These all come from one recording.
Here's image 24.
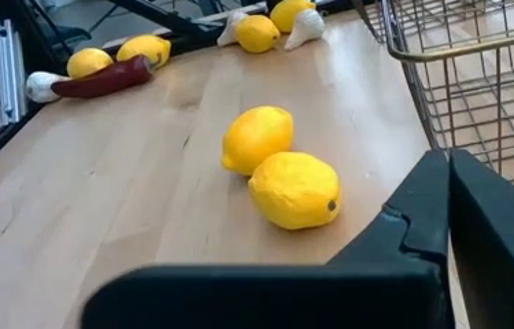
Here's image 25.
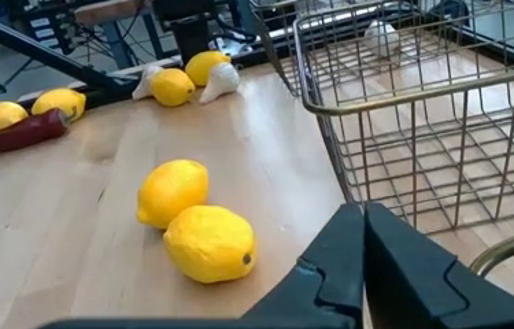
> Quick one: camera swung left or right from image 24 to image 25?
right
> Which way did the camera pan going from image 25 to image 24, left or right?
left
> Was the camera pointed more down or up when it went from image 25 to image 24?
down
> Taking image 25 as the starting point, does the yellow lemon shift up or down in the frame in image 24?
up
